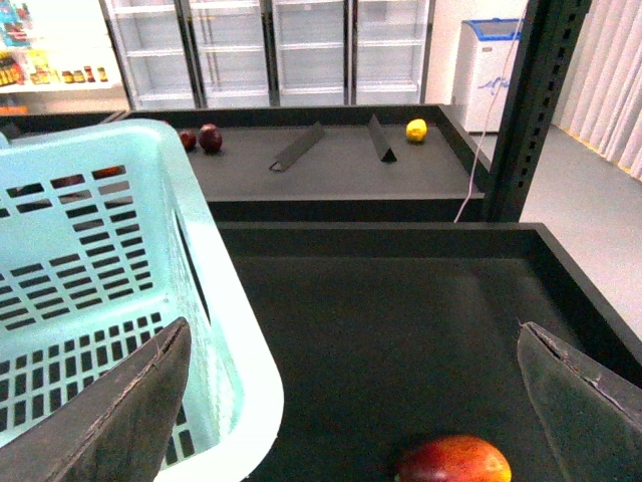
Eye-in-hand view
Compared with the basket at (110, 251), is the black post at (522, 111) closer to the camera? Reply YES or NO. NO.
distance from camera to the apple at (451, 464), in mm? 412 millimeters.
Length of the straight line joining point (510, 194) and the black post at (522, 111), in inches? Roughly 6.0 inches.
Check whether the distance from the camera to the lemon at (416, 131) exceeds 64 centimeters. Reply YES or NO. YES.
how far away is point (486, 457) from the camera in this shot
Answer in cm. That's 41.6 centimeters.
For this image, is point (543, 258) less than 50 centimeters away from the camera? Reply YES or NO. NO.
